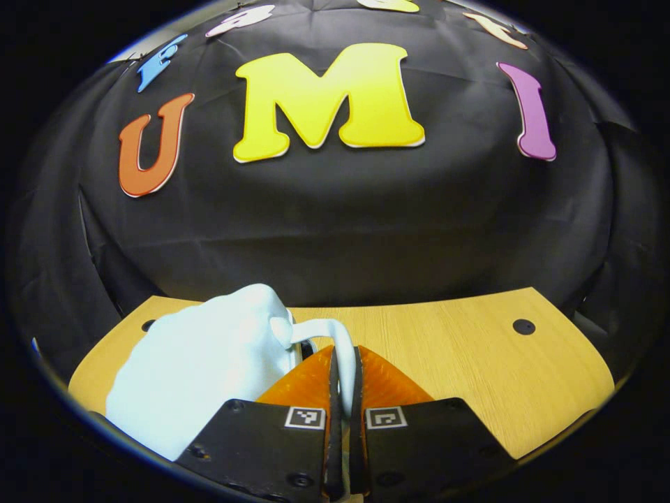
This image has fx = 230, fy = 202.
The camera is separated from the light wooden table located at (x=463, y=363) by 26 centimetres.
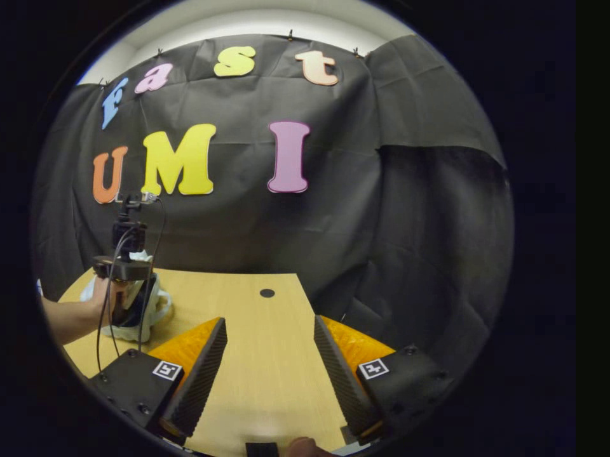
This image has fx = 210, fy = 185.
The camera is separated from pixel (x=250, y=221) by 78 centimetres.
